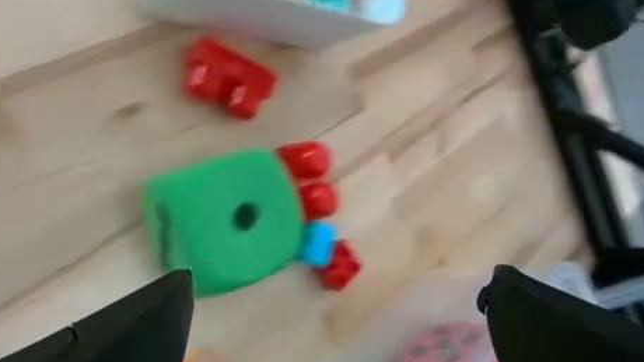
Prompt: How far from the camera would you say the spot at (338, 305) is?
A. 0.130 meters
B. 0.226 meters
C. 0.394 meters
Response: C. 0.394 meters

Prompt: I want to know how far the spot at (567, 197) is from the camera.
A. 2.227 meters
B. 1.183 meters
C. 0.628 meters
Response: C. 0.628 meters

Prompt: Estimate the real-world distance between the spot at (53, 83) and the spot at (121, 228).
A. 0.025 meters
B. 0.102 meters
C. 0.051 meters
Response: B. 0.102 meters

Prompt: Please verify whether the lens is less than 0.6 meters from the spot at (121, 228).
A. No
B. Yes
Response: B. Yes

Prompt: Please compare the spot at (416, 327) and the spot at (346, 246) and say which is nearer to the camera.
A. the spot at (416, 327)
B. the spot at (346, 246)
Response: B. the spot at (346, 246)

